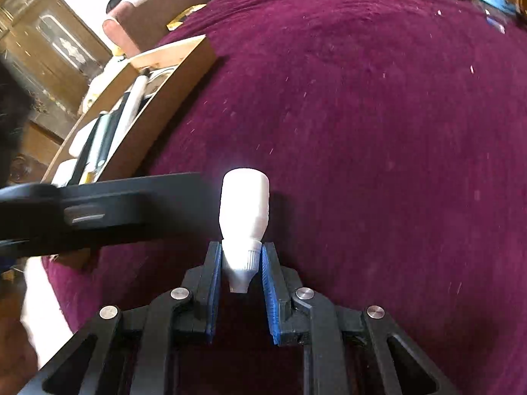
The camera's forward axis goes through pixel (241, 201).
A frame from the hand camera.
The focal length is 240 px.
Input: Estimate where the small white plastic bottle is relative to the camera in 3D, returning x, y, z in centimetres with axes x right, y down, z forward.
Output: 0.2, 0.7, 11.5
